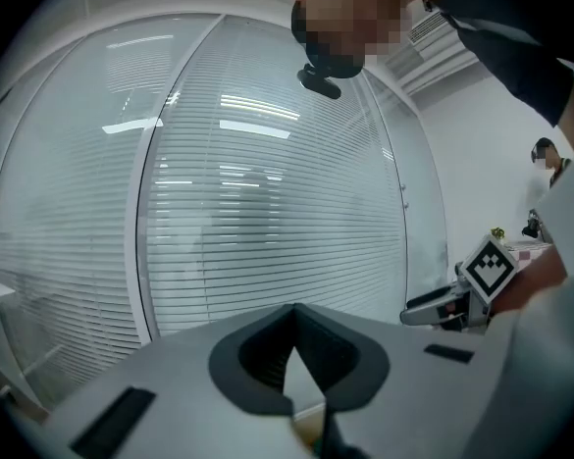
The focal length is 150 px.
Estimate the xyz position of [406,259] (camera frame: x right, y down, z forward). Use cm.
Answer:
(63.5, 15.7, 64.6)

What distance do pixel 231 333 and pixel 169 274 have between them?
1.002 feet

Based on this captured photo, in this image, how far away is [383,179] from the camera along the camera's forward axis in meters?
0.55

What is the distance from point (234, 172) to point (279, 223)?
6.23 inches

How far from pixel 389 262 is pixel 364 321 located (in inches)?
25.63

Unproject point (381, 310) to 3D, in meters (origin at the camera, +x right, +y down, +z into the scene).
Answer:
(0.427, 0.368, 0.550)

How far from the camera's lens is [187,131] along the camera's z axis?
0.892 ft

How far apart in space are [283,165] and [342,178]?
0.680ft

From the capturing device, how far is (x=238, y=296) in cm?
32.1

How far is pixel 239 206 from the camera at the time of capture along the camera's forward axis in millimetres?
323

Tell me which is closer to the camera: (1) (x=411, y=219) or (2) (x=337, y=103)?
(2) (x=337, y=103)

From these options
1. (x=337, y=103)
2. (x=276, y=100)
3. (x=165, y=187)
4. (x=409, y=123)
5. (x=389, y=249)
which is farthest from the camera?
(x=409, y=123)

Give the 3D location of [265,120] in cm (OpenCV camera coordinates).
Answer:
(-6.0, -29.6, 34.8)

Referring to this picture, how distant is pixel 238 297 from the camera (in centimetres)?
32.1

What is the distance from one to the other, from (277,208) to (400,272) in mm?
707

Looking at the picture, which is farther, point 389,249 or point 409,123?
point 409,123

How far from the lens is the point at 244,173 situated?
327mm

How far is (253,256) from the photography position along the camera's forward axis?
33.6 centimetres

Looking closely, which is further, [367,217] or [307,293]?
[367,217]

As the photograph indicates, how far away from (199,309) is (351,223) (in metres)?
0.49

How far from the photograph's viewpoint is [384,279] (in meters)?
0.55

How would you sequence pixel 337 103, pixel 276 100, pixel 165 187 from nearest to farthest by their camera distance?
pixel 165 187
pixel 276 100
pixel 337 103

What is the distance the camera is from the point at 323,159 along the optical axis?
0.42 m
